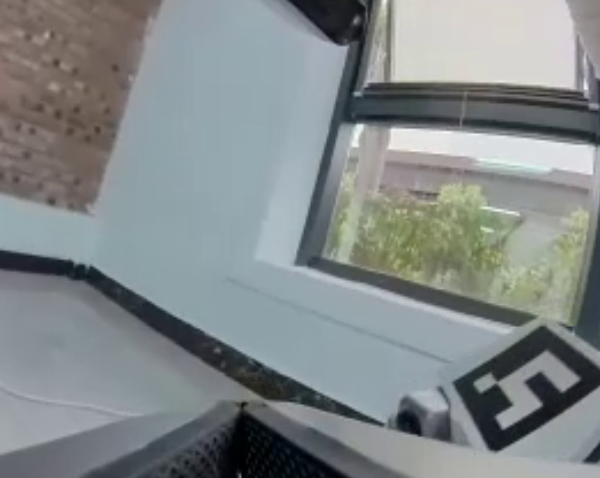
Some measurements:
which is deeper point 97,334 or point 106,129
Point 106,129.

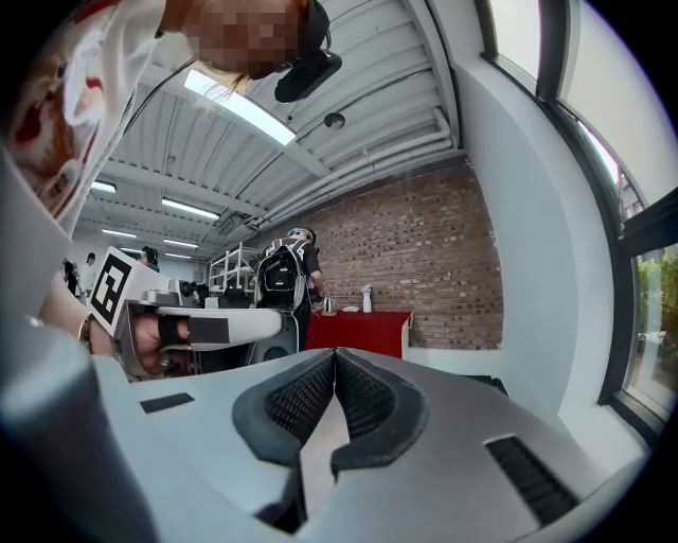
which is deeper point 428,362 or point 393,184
Point 393,184.

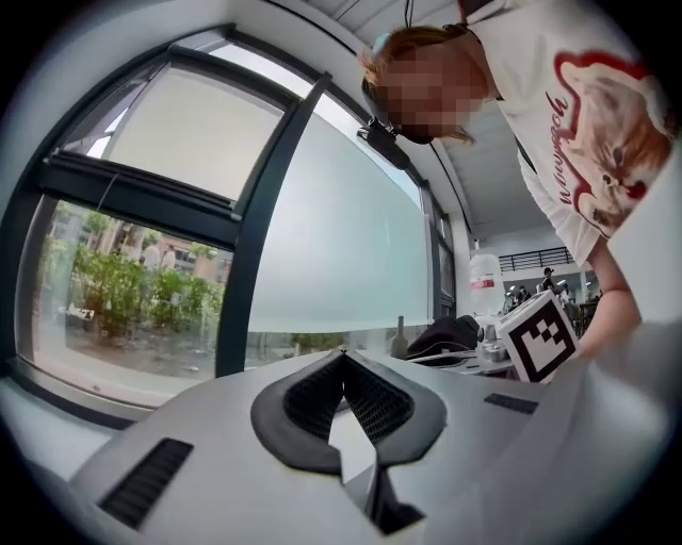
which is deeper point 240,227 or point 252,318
Point 252,318.

